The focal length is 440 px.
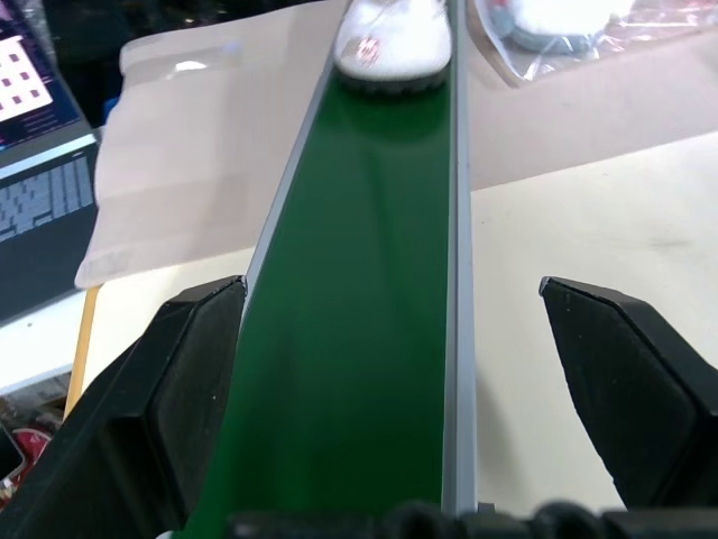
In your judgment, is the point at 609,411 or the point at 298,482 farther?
the point at 298,482

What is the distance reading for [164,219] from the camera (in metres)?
0.320

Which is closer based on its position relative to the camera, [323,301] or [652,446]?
[652,446]

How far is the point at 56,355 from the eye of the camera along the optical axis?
1.232ft

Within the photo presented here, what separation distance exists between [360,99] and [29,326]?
1.196 ft

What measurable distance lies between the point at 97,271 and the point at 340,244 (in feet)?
0.678

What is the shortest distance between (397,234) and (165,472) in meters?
0.134

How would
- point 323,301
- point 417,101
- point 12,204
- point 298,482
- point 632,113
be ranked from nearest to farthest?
point 298,482 < point 323,301 < point 417,101 < point 632,113 < point 12,204

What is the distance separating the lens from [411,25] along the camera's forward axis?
25.8 centimetres

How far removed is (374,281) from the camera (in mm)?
167

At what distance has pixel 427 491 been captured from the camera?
118 mm

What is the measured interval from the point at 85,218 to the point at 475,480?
485 mm

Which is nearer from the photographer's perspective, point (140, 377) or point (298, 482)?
point (140, 377)

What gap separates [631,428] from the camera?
0.072 metres

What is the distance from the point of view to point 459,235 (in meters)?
0.179

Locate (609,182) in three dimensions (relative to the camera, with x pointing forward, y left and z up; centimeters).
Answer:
(28.9, -16.7, 6.1)

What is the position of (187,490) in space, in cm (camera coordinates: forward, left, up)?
(6.9, 2.7, -3.4)

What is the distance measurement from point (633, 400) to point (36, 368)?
44.1cm

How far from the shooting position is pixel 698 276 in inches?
9.28

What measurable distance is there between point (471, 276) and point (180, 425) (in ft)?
0.406

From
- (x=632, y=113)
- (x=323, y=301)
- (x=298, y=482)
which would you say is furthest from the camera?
(x=632, y=113)

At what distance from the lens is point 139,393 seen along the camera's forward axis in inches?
2.39

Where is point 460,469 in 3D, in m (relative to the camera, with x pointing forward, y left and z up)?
(0.122, -0.029, -0.055)
